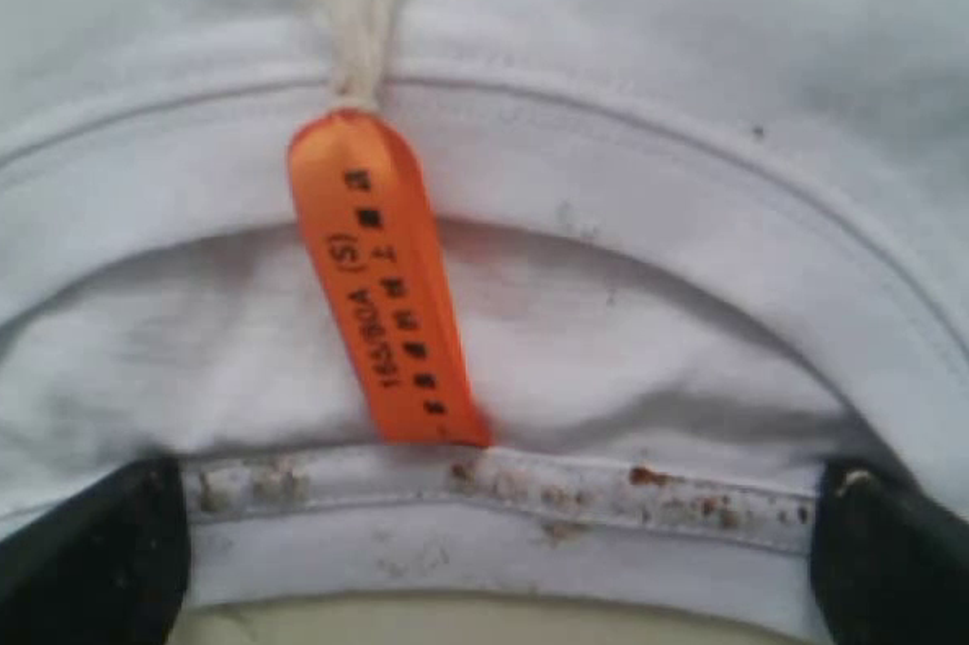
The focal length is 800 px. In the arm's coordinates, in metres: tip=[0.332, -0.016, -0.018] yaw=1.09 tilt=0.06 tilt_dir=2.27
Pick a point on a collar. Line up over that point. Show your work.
Collar: pixel (665, 178)
Going straight down, the gripper lands at: (509, 519)
Gap right in the picture ≈ 0.020 m
Gap up in the picture ≈ 0.051 m
Picture right, in the arm's axes = (cos(yaw), sin(yaw)) = (cos(1.09), sin(1.09)) = (0.462, 0.887)
Picture up, in the arm's axes = (-sin(yaw), cos(yaw)) = (-0.887, 0.462)
Move = gap right * picture right + gap up * picture up = 0.020 * (0.462, 0.887) + 0.051 * (-0.887, 0.462) = (-0.036, 0.041) m
Goal = tip + move = (0.332, -0.016) + (-0.036, 0.041) = (0.296, 0.025) m
Distance to move = sqrt((-0.036)^2 + 0.041^2) = 0.055 m
Lined up already (within 0.02 m)? 0.055 >= 0.02, so no
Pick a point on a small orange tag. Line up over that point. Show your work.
Small orange tag: pixel (389, 293)
Going straight down, the gripper lands at: (509, 519)
Gap right in the picture ≈ -0.015 m
Gap up in the picture ≈ 0.040 m
Picture right, in the arm's axes = (cos(yaw), sin(yaw)) = (cos(1.09), sin(1.09)) = (0.462, 0.887)
Picture up, in the arm's axes = (-sin(yaw), cos(yaw)) = (-0.887, 0.462)
Move = gap right * picture right + gap up * picture up = -0.015 * (0.462, 0.887) + 0.040 * (-0.887, 0.462) = (-0.042, 0.005) m
Goal = tip + move = (0.332, -0.016) + (-0.042, 0.005) = (0.290, -0.011) m
Distance to move = sqrt((-0.042)^2 + 0.005^2) = 0.042 m
Lined up already (within 0.02 m)? 0.042 >= 0.02, so no
